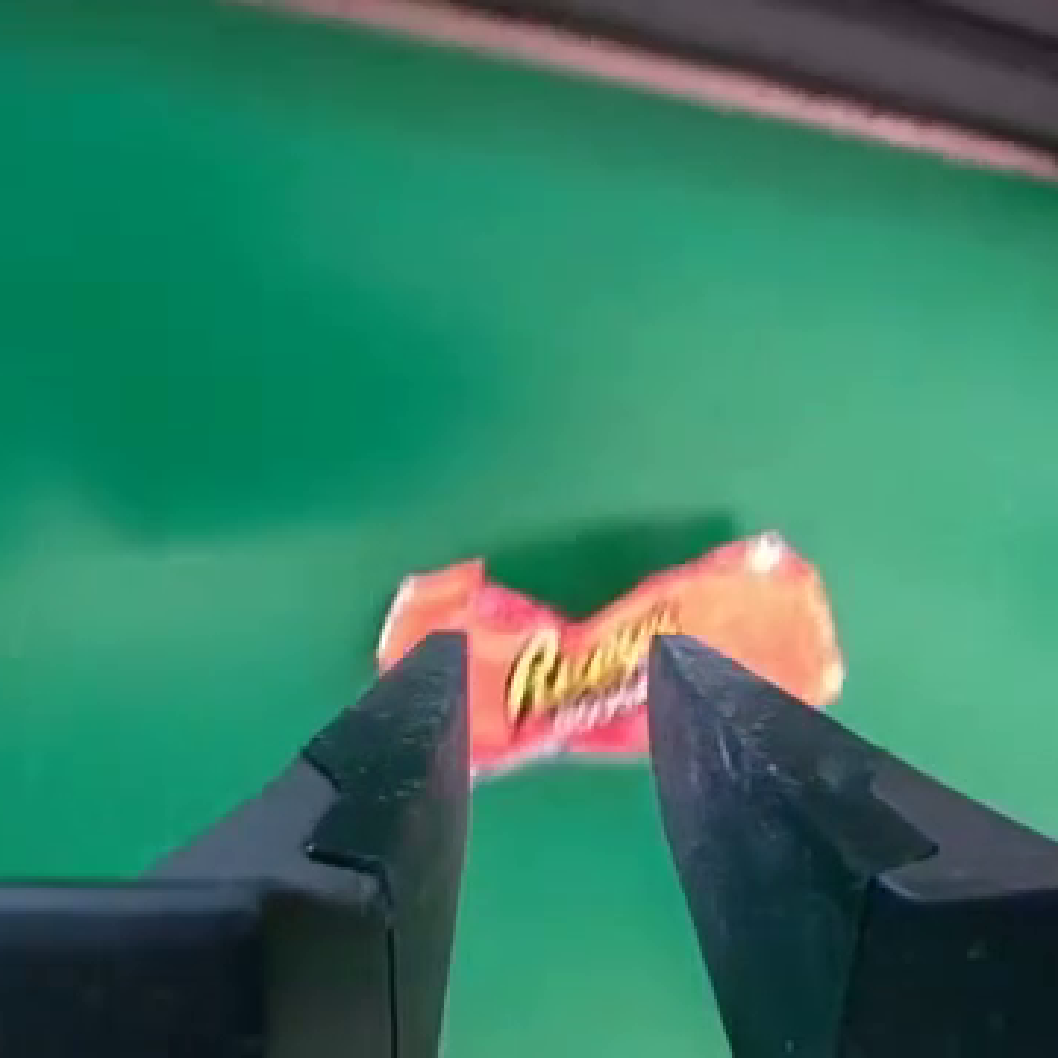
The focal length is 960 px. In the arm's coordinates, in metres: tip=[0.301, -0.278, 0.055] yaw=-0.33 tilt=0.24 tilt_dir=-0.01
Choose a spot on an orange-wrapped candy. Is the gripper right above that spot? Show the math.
Orange-wrapped candy: at (559, 671)
Spot straight below the gripper: (477, 544)
Offset right in the picture ~ 0.010 m
Offset up in the picture ~ -0.017 m
Picture right, in the arm's axes = (cos(yaw), sin(yaw)) = (cos(-0.33), sin(-0.33)) = (0.946, -0.324)
Picture up, in the arm's axes = (-sin(yaw), cos(yaw)) = (0.324, 0.946)
Move = offset right * picture right + offset up * picture up = 0.010 * (0.946, -0.324) + (-0.017) * (0.324, 0.946) = (0.004, -0.019) m
Goal = tip + move = (0.301, -0.278) + (0.004, -0.019) = (0.305, -0.297) m
Length of the move = sqrt(0.004**2 + (-0.019)**2) = 0.019 m
Lined up (within 0.02 m)? 0.019 < 0.02, so yes
